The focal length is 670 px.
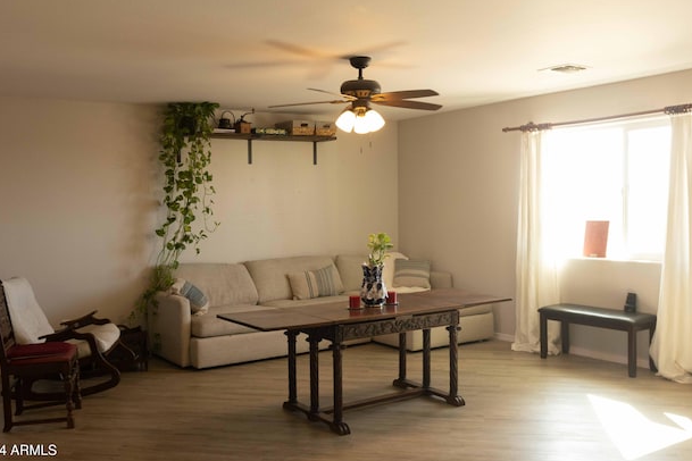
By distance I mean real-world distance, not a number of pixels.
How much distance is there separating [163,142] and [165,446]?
3.25 m

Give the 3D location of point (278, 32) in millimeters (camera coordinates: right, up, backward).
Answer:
(-375, 1109, -3769)

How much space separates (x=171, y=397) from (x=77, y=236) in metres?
1.95

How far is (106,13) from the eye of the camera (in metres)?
3.34

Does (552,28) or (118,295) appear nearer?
(552,28)

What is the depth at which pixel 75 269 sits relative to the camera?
6005mm

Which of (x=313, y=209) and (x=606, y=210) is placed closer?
(x=606, y=210)

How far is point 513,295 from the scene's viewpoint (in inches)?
262

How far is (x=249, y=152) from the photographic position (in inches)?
271

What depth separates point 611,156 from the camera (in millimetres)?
5975

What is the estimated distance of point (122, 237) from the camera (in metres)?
6.22

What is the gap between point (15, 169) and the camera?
571 cm

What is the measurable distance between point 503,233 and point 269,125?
8.64ft

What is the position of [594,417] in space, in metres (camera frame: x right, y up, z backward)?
(1.62, -1.21, -4.40)

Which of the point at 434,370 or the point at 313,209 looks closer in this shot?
the point at 434,370

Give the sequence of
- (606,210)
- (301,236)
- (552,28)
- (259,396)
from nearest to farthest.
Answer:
(552,28)
(259,396)
(606,210)
(301,236)

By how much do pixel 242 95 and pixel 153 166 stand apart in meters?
1.16

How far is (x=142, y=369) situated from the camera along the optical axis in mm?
5728

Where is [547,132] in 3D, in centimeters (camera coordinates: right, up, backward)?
(183, 89, -616)

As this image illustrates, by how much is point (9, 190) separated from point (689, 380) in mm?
5667

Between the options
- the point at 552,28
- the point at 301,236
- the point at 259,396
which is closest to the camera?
the point at 552,28

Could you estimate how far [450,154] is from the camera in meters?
7.23

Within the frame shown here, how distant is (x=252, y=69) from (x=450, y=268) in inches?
136
